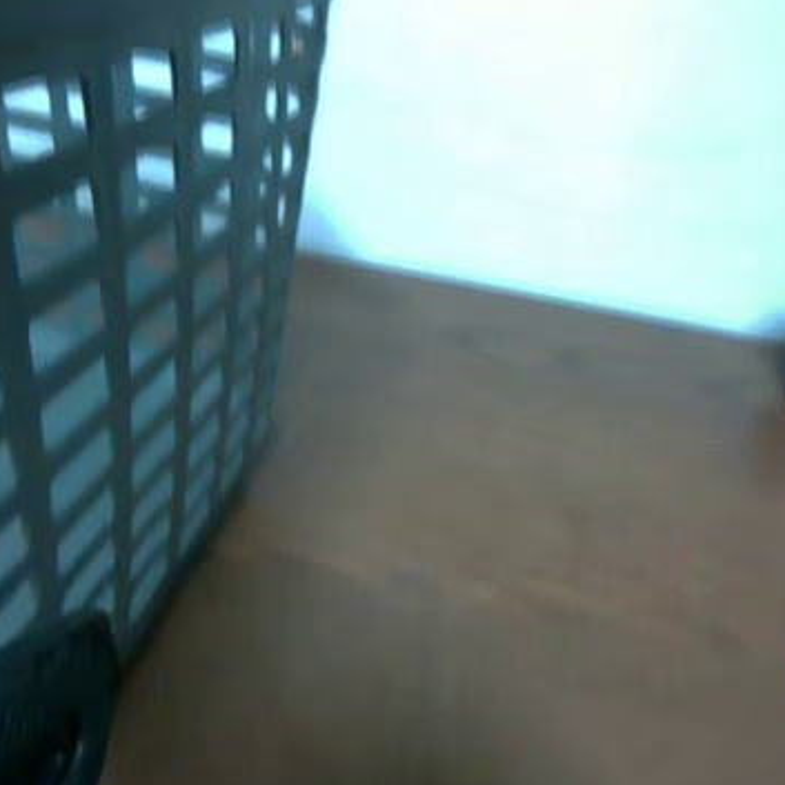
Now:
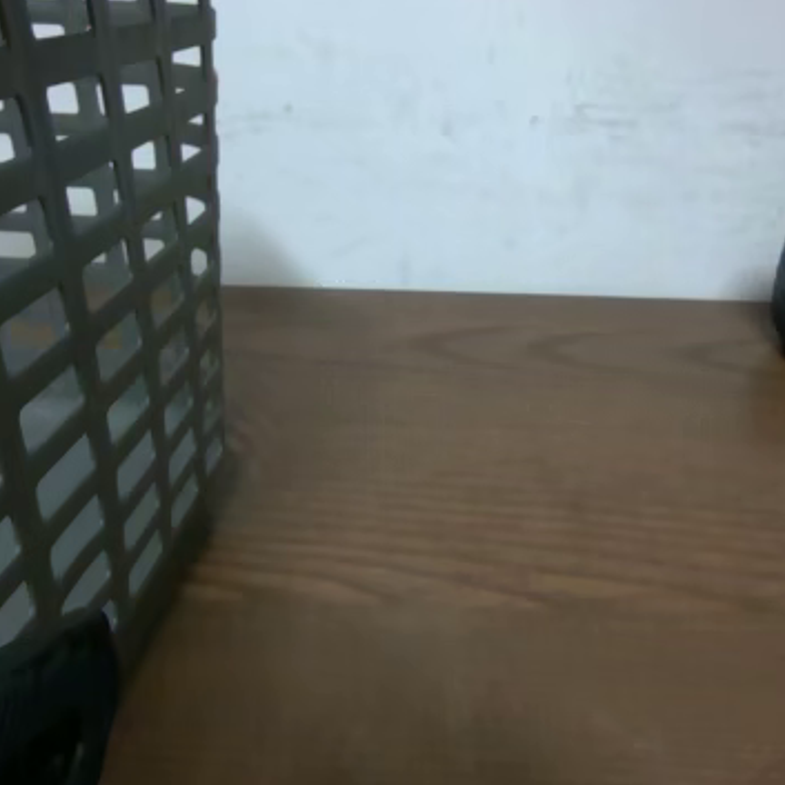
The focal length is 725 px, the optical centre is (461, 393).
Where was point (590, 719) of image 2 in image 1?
[566, 717]
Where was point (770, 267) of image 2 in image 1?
out of view
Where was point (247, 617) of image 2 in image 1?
[270, 576]
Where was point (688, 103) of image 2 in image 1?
[745, 146]
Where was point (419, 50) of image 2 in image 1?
[497, 55]
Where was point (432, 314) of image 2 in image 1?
[467, 308]
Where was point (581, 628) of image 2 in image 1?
[569, 634]
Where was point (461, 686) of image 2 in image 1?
[455, 669]
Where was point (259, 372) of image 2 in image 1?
[298, 341]
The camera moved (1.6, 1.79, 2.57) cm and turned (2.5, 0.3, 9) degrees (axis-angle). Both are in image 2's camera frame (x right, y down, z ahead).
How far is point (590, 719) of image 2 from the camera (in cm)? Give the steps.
In image 1: (566, 717)
Lens distortion: small
With the camera's turn undone = (566, 717) rotated by (-2.5, -0.3, -9) degrees = (617, 735)
Parallax in x = 617 - 590 = 27 px
Pixels from centre = 617 - 461 = 156 px
Depth = (focal length * move right - pixels from centre * move ahead) / parallax = (725 * 1.6 - 156 * 2.57) / 27 = (1160 - 400.92) / 27 = 759.08 / 27 = 28.1 cm
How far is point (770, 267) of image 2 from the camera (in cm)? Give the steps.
In image 1: out of view, so can't triangulate
Depth: about 59.9 cm
